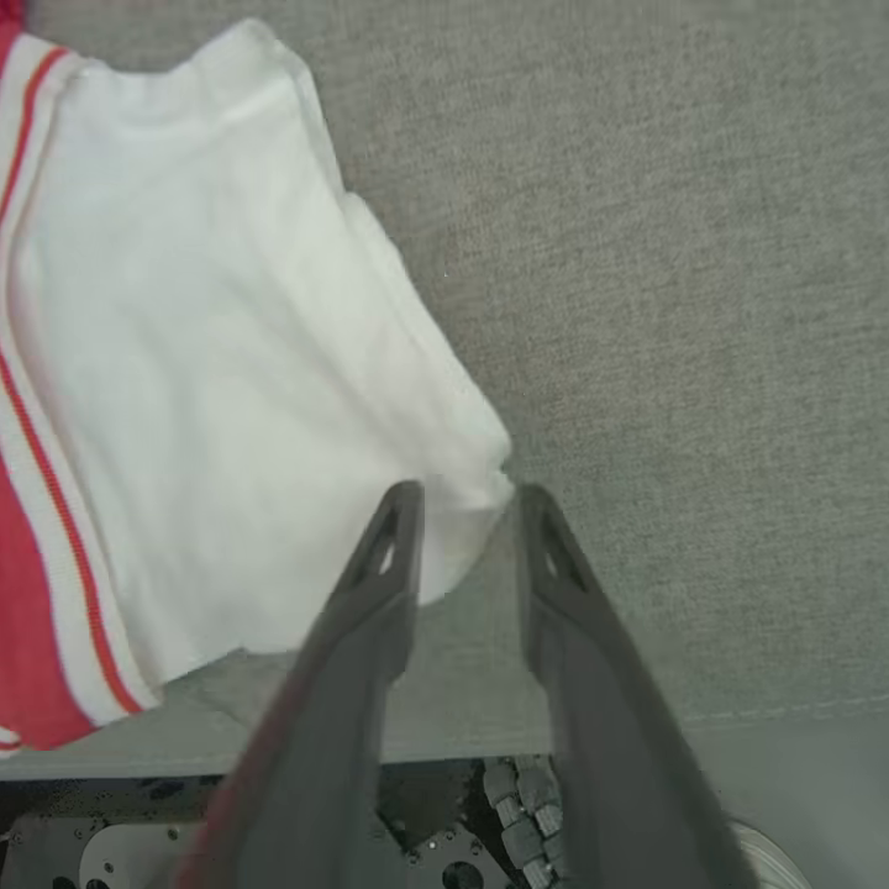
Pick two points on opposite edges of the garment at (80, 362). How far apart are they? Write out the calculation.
Physical span ~ 16.3 cm
Endpoints: (80, 58), (80, 735)
Span in the image = 735 - 58 = 677 px
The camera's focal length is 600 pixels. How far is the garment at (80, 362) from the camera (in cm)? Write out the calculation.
Depth = focal length * physical span / span in the image = 600 * 16.3 / 677 = 14.4 cm
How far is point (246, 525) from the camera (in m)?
0.132
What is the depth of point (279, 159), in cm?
12.1
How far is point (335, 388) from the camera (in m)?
0.126
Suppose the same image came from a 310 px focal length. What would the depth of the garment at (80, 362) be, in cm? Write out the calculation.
Depth = focal length * physical span / span in the image = 310 * 16.3 / 677 = 7.5 cm
